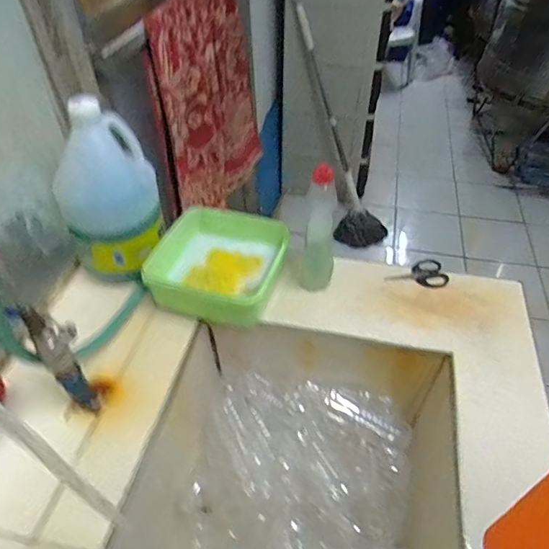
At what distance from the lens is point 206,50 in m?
1.262

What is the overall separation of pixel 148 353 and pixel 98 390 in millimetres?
94

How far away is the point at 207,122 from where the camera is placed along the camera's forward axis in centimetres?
124.1

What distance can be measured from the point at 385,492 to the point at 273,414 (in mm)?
218

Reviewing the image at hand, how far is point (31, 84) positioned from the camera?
690mm

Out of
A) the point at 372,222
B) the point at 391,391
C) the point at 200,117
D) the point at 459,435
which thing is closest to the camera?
the point at 459,435

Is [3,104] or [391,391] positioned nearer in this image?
[3,104]

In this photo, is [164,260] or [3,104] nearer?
[3,104]

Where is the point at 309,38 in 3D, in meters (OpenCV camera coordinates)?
(0.163, -1.079, 2.112)

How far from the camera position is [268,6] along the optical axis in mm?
1912

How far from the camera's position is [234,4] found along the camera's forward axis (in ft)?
4.880

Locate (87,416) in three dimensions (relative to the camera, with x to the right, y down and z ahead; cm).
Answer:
(-25.3, 19.2, 65.1)

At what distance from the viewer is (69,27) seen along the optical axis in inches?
27.61

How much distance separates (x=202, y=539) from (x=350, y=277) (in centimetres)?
49.6

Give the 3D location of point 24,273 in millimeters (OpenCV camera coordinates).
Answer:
(-376, -2, 724)

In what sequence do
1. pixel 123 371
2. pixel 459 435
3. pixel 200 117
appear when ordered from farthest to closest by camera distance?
pixel 200 117
pixel 123 371
pixel 459 435

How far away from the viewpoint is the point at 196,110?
1.196 meters

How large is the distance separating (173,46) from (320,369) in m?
0.786

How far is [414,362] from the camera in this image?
0.732 metres

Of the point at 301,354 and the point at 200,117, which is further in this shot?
the point at 200,117

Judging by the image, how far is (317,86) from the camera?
7.083 feet

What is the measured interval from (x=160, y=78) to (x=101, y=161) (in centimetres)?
42.7

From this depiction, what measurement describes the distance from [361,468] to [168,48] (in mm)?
936
